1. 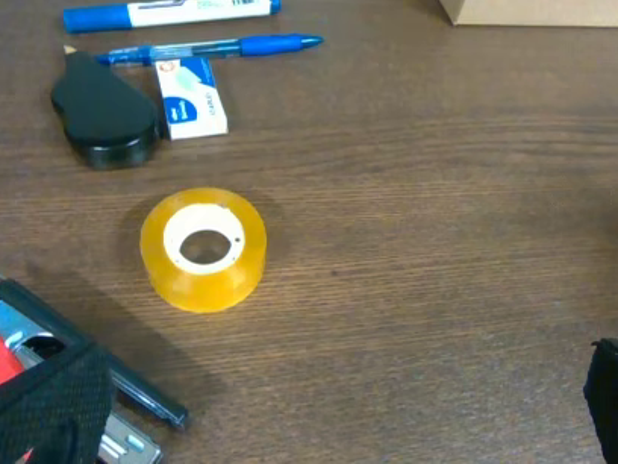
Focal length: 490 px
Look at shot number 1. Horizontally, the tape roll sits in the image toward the left.
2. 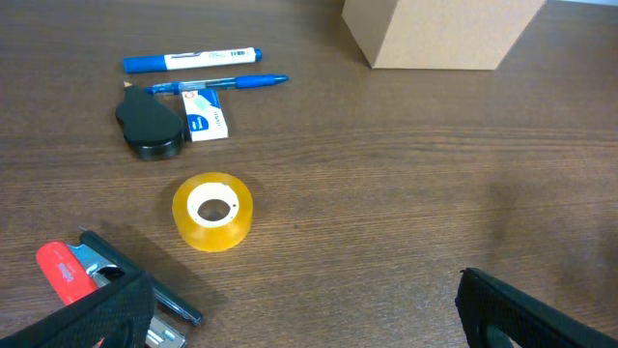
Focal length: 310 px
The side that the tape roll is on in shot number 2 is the left.
